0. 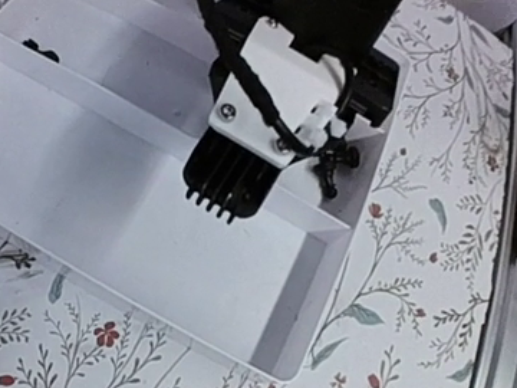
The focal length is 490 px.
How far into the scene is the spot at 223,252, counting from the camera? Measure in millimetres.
292 millimeters
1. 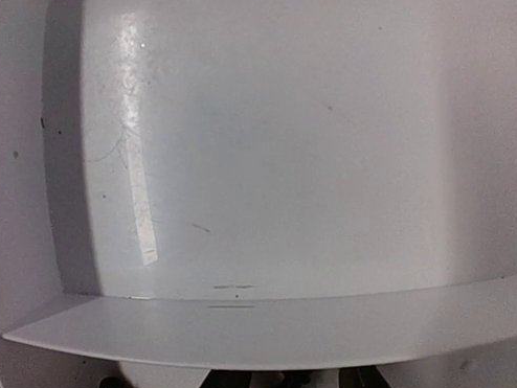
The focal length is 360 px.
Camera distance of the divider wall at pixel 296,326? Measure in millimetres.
81 millimeters
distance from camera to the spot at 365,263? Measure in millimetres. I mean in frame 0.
322 millimeters
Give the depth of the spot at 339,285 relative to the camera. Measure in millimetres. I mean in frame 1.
91 millimeters
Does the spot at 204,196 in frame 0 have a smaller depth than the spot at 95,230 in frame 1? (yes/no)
no
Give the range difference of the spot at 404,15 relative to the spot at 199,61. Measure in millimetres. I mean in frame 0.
102 millimeters
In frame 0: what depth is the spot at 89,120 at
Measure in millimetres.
297 millimeters
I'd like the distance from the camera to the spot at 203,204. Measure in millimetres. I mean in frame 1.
92 millimeters
